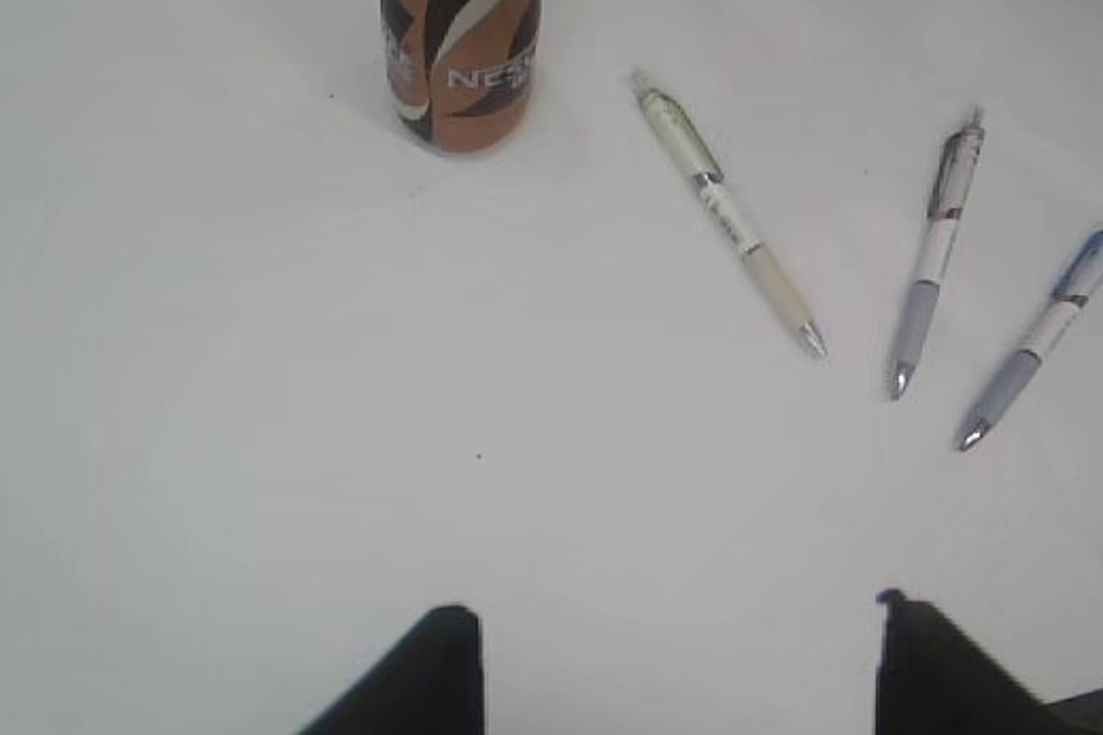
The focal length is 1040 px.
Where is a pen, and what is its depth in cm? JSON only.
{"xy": [674, 130], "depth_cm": 45.6}
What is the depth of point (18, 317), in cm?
39.3
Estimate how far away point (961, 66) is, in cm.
50.0
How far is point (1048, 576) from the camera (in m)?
0.451
